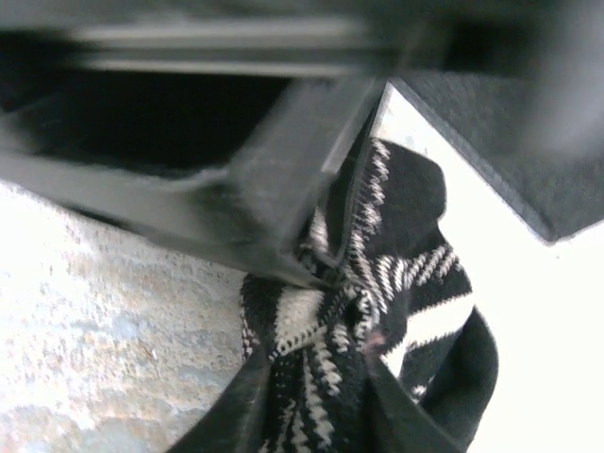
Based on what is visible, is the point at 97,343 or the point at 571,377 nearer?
the point at 97,343

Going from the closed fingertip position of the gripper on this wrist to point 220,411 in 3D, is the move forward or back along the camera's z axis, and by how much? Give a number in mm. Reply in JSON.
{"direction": "back", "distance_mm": 34}

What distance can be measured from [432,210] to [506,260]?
0.114 metres

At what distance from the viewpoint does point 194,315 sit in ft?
0.395

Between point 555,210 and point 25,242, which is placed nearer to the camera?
point 25,242

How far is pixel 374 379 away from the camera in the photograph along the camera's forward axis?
0.232 ft

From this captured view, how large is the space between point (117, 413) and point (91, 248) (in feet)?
0.164

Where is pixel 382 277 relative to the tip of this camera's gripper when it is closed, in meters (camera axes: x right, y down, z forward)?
(0.020, -0.020, 0.009)

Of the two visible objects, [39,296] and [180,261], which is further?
[180,261]

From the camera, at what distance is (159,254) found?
12.5 cm

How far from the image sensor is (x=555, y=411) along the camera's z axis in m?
0.172

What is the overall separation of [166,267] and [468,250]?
15.7cm

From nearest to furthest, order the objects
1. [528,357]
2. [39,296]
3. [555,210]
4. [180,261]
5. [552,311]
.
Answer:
[39,296], [180,261], [528,357], [552,311], [555,210]

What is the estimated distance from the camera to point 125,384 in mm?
103

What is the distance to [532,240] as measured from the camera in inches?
9.33

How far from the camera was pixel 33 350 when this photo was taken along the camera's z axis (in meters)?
0.097

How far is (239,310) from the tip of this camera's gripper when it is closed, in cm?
4.2

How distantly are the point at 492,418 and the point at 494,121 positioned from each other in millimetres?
169

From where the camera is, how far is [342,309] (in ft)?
0.291

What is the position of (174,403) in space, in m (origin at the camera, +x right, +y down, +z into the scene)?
(-0.038, 0.051, 0.106)

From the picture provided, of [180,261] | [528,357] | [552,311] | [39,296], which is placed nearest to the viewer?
[39,296]

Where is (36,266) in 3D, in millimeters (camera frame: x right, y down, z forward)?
(-79, 12, 107)

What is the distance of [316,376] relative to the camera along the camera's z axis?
0.078m

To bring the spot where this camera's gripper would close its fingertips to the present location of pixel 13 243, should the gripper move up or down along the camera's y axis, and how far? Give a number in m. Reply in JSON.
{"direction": "up", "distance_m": 0.030}

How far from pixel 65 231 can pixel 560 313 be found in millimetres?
248

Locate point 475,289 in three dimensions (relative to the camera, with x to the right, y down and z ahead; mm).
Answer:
(87, 32, 189)

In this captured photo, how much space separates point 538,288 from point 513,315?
37 mm
